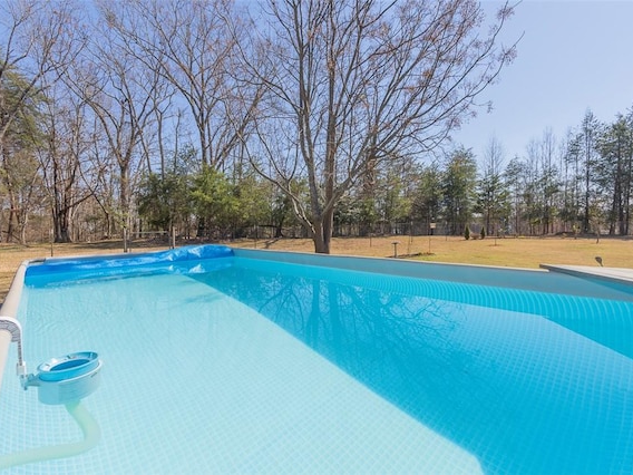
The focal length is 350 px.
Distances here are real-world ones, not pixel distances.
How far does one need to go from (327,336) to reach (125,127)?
66.8ft

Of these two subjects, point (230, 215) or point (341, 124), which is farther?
point (230, 215)

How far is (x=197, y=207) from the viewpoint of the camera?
15942 millimetres

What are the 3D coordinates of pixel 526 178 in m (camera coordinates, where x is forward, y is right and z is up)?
(26.90, 16.19, 4.51)

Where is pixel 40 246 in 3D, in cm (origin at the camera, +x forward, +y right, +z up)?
(1452, -1176, -41)

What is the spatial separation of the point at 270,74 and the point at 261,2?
61.6 inches

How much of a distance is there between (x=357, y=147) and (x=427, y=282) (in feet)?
14.5

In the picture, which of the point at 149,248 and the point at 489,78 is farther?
the point at 149,248

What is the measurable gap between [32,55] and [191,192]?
9.95 meters

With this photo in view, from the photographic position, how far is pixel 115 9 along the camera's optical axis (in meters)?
13.2

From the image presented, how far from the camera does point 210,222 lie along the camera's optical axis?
57.7 feet

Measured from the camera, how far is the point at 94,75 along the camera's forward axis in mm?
17255

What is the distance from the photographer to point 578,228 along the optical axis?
24.7 meters

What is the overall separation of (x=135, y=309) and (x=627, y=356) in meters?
5.57

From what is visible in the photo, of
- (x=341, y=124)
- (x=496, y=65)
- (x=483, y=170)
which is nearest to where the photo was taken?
(x=496, y=65)

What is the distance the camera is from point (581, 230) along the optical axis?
25.2m

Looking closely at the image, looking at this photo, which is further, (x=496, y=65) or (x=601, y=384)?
(x=496, y=65)

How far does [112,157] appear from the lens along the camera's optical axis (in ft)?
64.2

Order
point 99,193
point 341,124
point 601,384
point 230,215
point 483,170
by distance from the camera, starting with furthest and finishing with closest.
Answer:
point 483,170 > point 99,193 > point 230,215 > point 341,124 > point 601,384

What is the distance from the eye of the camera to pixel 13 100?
16.4 m

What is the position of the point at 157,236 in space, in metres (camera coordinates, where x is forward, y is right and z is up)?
(17.35, -8.05, 0.02)

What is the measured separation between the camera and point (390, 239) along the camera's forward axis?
63.0ft

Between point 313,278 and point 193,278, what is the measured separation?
2.66 m
